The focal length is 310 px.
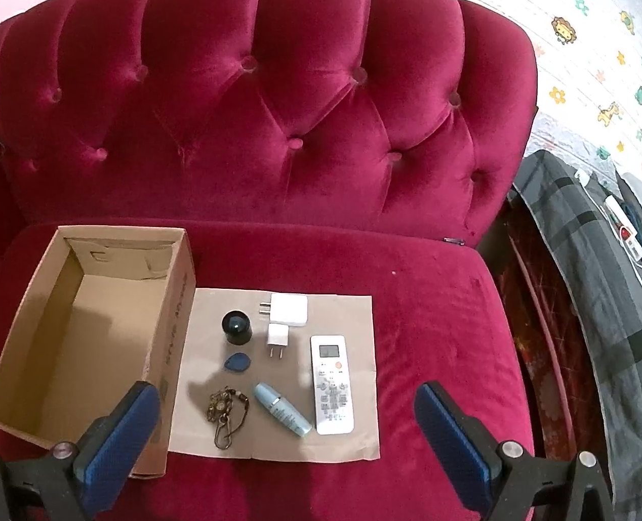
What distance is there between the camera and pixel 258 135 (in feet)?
1.54

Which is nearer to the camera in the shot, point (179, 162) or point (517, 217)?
point (179, 162)

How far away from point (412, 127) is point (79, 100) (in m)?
0.59

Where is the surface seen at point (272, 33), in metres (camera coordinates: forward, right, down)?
(0.389, -0.063, -0.360)

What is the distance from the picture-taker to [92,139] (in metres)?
0.43

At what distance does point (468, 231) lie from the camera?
2.050 ft

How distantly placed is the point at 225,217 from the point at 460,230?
0.48m

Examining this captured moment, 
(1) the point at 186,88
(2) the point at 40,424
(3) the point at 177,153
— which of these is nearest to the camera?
(2) the point at 40,424

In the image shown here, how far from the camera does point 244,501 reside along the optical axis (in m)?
0.28

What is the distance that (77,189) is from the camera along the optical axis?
47.3 centimetres

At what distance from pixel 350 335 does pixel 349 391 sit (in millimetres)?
89

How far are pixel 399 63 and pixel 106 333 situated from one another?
24.33 inches

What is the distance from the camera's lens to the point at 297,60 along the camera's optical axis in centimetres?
41.6

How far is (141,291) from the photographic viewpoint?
42.6 centimetres

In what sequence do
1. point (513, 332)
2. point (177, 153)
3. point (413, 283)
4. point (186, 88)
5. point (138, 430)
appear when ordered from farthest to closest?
point (513, 332) → point (413, 283) → point (177, 153) → point (186, 88) → point (138, 430)

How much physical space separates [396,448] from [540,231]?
61.0 centimetres

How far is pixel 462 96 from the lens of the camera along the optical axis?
46.2cm

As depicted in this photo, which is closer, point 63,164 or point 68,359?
point 68,359

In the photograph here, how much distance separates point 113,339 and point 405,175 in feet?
1.82

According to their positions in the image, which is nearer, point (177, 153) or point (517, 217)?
point (177, 153)

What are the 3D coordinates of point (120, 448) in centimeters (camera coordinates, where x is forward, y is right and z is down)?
(6.4, -5.7, 5.3)

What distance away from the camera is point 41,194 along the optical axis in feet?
1.50

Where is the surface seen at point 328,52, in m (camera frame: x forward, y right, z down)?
(0.411, 0.020, -0.329)
